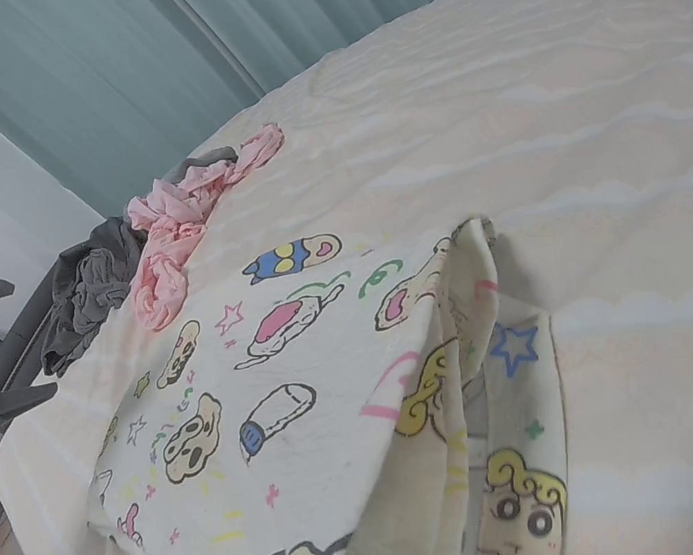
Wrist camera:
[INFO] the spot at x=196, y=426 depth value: 14 cm
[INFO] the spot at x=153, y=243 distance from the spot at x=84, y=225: 227 cm
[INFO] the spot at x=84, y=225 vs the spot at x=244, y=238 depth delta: 174 cm
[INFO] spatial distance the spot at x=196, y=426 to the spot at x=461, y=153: 27 cm
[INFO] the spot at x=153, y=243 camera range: 51 cm
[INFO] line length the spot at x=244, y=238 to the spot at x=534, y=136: 31 cm
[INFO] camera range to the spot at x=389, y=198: 29 cm
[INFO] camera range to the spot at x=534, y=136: 25 cm
